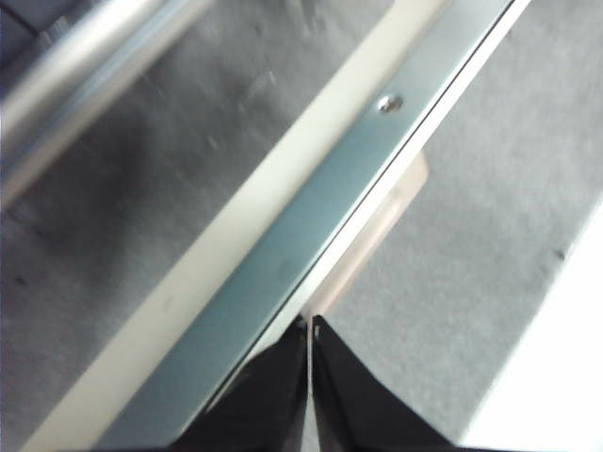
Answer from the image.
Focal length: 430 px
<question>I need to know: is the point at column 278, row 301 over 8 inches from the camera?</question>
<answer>no</answer>
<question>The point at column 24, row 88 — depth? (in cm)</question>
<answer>around 17.7 centimeters</answer>
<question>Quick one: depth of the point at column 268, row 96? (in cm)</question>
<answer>around 26.1 centimeters</answer>
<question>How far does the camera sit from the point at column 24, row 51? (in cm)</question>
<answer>around 18.2 centimeters</answer>
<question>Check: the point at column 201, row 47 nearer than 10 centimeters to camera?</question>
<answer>no</answer>
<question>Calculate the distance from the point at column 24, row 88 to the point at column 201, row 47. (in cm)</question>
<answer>around 10.7 centimeters</answer>
